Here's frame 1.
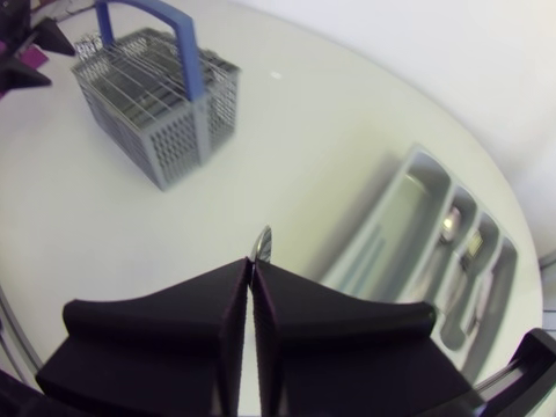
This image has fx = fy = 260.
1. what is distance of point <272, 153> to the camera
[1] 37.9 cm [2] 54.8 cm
[1] 37.9 cm
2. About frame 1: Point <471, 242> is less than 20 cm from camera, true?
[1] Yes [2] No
[2] No
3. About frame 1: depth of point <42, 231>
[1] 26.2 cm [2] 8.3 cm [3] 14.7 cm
[1] 26.2 cm
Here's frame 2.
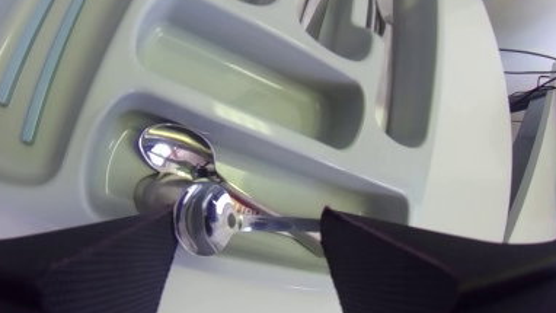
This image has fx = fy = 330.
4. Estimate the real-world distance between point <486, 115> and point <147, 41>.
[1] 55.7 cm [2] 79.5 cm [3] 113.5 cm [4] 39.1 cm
[4] 39.1 cm
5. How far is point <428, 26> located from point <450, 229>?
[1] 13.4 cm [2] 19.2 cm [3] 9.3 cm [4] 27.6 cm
[2] 19.2 cm
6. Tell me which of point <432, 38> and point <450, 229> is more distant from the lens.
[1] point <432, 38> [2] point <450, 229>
[2] point <450, 229>
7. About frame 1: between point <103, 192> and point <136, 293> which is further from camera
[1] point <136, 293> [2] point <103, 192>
[2] point <103, 192>
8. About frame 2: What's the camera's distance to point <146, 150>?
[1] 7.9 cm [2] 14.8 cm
[2] 14.8 cm
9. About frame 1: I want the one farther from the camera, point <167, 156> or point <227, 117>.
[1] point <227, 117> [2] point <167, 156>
[1] point <227, 117>
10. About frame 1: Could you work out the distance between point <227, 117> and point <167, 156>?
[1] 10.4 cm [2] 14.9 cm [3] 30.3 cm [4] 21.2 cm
[1] 10.4 cm
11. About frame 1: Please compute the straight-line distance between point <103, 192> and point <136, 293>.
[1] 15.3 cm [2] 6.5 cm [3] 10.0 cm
[1] 15.3 cm
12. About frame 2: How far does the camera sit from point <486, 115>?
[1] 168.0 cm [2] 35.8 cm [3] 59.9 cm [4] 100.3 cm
[2] 35.8 cm
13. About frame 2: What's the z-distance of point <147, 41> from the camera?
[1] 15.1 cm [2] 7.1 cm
[1] 15.1 cm
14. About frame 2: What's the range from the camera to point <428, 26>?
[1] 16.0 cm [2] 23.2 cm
[2] 23.2 cm
